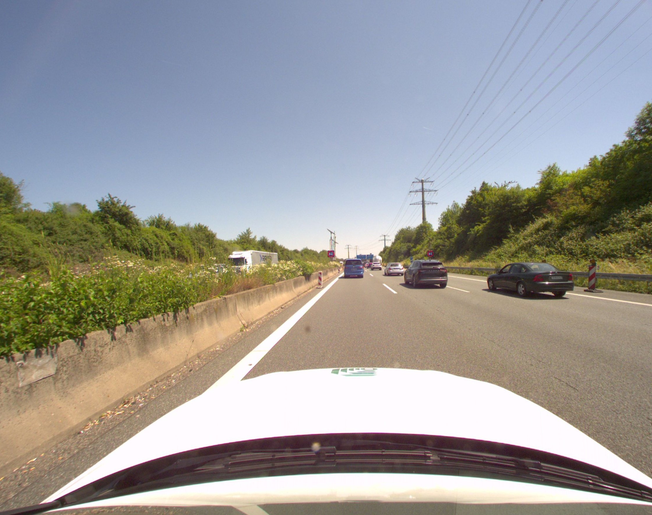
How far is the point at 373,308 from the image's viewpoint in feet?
29.8

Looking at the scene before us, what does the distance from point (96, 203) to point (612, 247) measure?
48.5 meters

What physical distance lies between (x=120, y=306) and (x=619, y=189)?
31.4 meters

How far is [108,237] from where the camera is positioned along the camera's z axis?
33872 millimetres

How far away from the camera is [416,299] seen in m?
11.1

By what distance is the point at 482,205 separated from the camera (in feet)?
145

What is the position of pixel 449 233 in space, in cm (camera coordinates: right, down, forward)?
(2438, -463, 5384)

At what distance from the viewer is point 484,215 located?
44.5 metres

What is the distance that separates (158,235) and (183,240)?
7213 millimetres

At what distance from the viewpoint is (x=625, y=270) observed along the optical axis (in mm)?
12457

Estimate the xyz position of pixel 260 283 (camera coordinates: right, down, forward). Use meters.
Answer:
(-1.90, 0.76, 8.56)

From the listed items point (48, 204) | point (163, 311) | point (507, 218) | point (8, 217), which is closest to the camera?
point (163, 311)

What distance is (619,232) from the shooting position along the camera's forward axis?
58.1 ft

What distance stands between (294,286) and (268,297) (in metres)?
3.77

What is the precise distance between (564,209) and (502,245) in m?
13.2

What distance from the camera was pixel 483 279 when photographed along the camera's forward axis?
21732mm

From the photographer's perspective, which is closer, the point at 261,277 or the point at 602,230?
the point at 261,277

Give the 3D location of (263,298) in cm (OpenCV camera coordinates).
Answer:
(-184, 123, 871)

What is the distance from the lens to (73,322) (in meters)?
3.06

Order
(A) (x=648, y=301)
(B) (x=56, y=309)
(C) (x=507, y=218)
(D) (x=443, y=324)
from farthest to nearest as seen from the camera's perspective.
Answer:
(C) (x=507, y=218) → (A) (x=648, y=301) → (D) (x=443, y=324) → (B) (x=56, y=309)

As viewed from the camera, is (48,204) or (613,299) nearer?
(613,299)

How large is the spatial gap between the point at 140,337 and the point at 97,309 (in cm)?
59
